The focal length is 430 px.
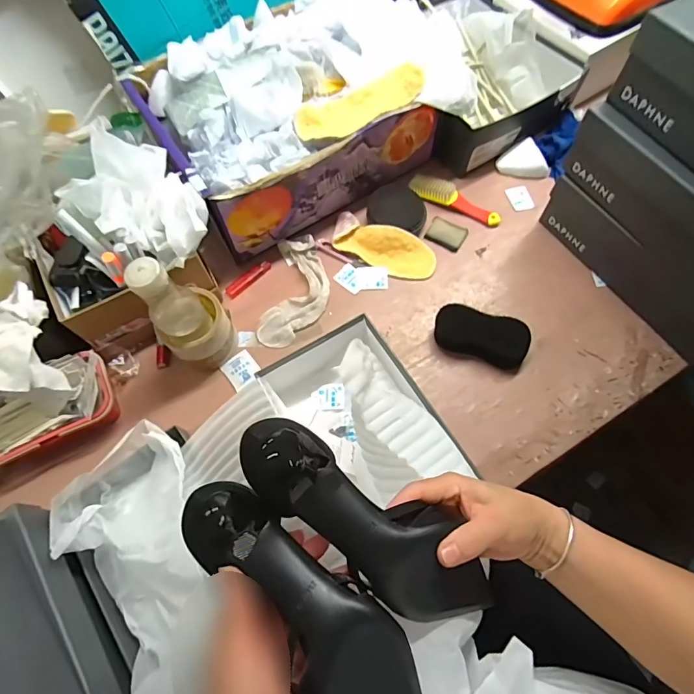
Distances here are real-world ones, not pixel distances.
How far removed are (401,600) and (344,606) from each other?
43 millimetres

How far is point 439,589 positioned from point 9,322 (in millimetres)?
538

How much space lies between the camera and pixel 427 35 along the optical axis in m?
0.64

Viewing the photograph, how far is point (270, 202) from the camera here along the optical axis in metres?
0.61

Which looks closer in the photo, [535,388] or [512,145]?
[535,388]

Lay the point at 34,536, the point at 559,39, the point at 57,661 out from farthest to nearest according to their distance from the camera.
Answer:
the point at 559,39
the point at 34,536
the point at 57,661

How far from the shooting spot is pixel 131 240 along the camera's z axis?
529 millimetres

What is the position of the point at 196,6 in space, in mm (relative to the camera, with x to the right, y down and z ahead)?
(-225, -511, 647)

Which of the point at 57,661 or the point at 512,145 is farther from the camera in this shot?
the point at 512,145

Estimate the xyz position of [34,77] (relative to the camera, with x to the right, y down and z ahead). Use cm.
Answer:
(-46.1, -39.9, 63.9)

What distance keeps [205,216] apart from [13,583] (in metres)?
0.43

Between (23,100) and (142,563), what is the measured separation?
544 mm

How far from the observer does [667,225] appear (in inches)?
20.01

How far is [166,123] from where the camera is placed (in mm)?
675

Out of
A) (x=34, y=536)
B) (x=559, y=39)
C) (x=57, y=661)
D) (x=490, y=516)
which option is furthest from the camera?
(x=559, y=39)

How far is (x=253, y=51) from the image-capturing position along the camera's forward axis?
63.0cm

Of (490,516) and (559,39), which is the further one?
(559,39)

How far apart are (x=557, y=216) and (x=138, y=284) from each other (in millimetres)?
600

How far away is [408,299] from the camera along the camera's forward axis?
0.65 metres

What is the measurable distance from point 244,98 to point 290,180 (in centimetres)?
14.0

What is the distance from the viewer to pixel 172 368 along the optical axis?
619 millimetres

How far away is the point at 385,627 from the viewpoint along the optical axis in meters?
0.29

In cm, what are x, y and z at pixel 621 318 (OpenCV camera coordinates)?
(39.6, -4.1, 62.3)
